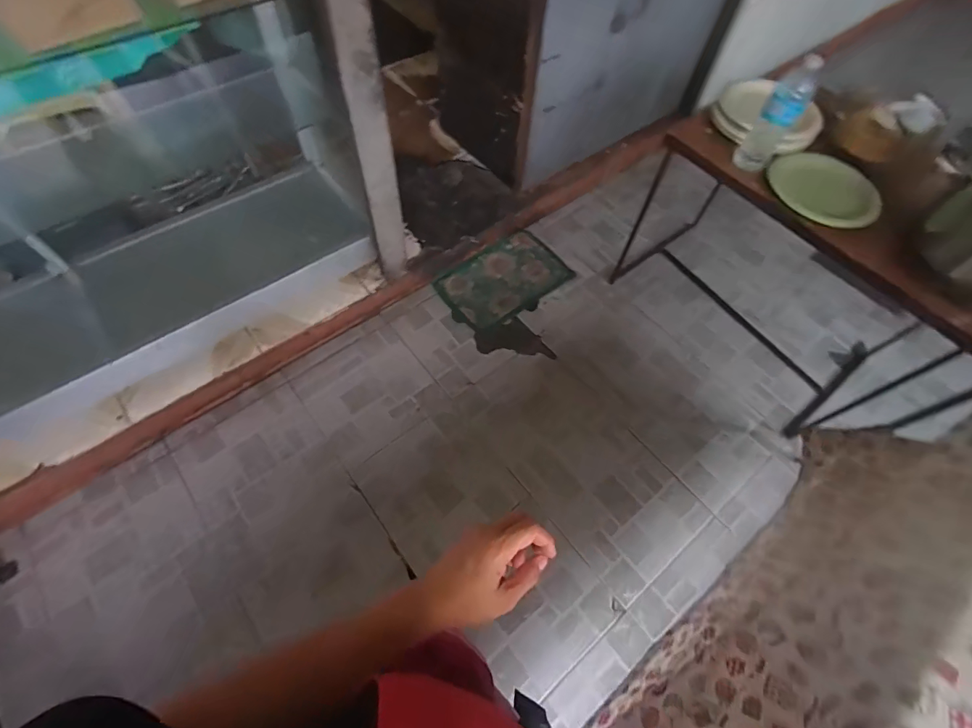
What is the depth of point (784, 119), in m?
0.965
